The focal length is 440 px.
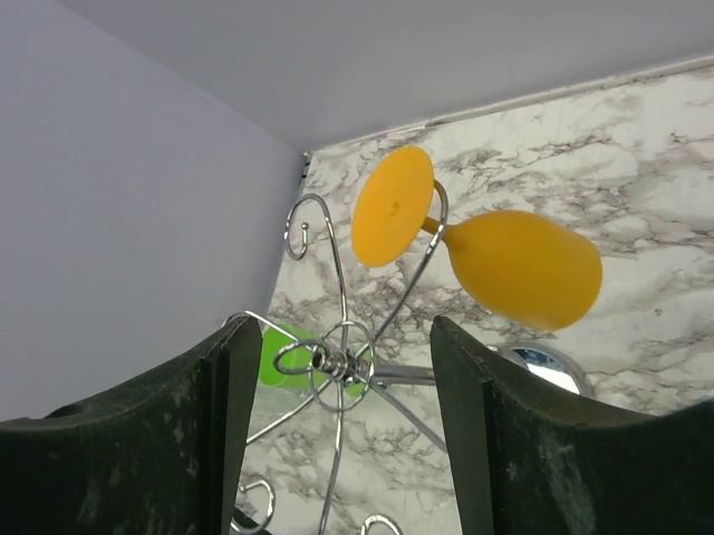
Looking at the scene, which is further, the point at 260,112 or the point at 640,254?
the point at 260,112

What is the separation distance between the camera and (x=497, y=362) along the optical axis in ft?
0.324

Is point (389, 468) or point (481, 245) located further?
point (389, 468)

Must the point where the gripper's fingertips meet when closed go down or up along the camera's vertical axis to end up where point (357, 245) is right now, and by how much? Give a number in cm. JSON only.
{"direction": "up", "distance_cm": 3.5}

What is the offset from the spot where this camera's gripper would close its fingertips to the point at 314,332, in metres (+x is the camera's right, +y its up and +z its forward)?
(-0.075, -0.089, 0.614)

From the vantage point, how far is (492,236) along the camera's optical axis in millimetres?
278

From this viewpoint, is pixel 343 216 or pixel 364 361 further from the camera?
pixel 343 216

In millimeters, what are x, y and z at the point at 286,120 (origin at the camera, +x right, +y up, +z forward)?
(-147, 297, 865)

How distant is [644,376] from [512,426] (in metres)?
0.459

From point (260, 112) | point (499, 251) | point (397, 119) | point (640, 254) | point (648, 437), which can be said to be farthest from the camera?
point (260, 112)

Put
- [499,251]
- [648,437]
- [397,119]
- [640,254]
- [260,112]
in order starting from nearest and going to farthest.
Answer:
1. [648,437]
2. [499,251]
3. [640,254]
4. [397,119]
5. [260,112]

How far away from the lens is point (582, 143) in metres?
0.553

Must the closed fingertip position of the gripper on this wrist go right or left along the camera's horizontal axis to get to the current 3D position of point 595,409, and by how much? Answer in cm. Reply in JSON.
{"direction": "right", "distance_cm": 4.3}

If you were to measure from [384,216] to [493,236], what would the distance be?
0.073 metres

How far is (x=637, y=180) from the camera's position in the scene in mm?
498

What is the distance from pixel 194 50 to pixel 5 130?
11.69 inches

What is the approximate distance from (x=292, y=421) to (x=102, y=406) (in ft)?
2.314

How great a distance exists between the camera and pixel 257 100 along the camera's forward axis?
0.813 metres

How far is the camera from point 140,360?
0.740m

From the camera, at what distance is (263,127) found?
2.974 ft

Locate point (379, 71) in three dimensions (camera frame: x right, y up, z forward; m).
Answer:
(0.029, 0.302, 0.662)

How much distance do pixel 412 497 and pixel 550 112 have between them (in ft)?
1.798

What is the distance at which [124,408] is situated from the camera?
73mm

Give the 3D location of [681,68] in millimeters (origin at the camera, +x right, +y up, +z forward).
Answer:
(375, 236, 505)

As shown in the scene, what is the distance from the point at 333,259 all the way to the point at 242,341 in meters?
0.670

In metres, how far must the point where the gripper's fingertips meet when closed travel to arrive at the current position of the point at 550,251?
0.185

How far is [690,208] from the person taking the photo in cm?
45.5
